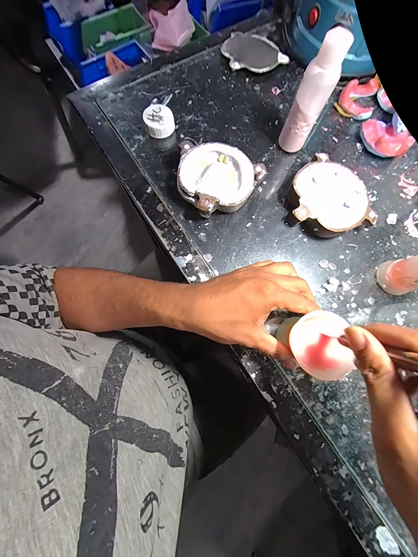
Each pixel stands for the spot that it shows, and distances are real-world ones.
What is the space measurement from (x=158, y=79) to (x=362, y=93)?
32.3cm

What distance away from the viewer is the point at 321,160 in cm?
27.9

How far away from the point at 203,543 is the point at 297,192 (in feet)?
4.04

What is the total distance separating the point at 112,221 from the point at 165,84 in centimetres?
93.0

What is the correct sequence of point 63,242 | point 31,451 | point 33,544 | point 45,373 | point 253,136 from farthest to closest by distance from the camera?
point 63,242, point 253,136, point 45,373, point 31,451, point 33,544

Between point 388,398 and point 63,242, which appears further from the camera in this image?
point 63,242

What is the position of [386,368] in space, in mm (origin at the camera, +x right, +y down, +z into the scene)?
(112, 57, 134)

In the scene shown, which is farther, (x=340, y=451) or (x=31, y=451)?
(x=340, y=451)

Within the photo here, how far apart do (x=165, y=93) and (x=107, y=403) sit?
17.01 inches

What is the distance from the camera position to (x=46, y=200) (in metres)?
1.18

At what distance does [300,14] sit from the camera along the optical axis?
31.8 cm

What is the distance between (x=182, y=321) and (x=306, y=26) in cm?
47.6

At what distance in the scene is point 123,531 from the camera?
0.506 feet

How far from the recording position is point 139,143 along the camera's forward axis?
306 mm

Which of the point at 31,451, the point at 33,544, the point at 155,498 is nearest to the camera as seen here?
the point at 33,544

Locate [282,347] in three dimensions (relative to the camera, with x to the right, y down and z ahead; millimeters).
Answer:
(77, 72, 220)

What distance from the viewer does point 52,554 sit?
0.396ft

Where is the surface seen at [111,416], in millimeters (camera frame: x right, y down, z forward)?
(-99, 140, 213)

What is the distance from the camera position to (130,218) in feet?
3.71

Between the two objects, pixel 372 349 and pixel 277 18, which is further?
pixel 277 18

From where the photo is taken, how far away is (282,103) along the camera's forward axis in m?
0.33

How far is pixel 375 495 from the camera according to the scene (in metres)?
0.22

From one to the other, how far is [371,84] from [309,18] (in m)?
0.13
